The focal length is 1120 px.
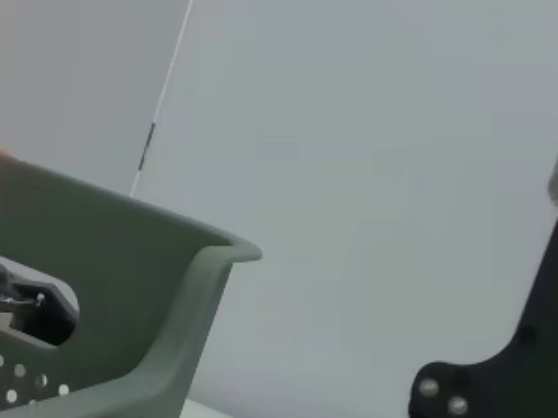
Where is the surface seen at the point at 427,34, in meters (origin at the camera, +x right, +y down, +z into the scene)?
(0.115, -0.135, 0.882)

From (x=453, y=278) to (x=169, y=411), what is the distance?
1.811ft

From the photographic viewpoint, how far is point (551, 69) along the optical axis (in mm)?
851

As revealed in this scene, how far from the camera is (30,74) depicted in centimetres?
73.8

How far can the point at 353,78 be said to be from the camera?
2.948 feet

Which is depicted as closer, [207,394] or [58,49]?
[58,49]

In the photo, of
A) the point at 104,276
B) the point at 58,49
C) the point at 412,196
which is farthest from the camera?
the point at 412,196

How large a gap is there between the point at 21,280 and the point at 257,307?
362 millimetres

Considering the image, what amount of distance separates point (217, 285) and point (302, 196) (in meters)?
0.582

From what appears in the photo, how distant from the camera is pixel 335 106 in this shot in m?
0.903

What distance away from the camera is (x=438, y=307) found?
86.9cm

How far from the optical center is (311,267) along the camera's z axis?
90.3 centimetres

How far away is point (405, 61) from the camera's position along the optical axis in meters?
0.886

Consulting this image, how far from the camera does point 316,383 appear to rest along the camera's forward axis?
0.898 metres

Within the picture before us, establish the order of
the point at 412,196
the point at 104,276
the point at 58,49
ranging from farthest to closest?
the point at 412,196 → the point at 58,49 → the point at 104,276

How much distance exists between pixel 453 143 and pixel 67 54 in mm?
300

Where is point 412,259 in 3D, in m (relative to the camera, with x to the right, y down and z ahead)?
(0.104, 0.040, 0.877)

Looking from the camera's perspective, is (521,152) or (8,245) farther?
(521,152)

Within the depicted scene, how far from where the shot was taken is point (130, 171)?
929 mm

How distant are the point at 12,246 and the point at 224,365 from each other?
52.3 cm

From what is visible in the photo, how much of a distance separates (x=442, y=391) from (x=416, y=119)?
52.6cm

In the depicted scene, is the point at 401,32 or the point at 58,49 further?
the point at 401,32

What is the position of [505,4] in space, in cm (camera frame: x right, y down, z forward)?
(17.0, -15.3, 86.4)
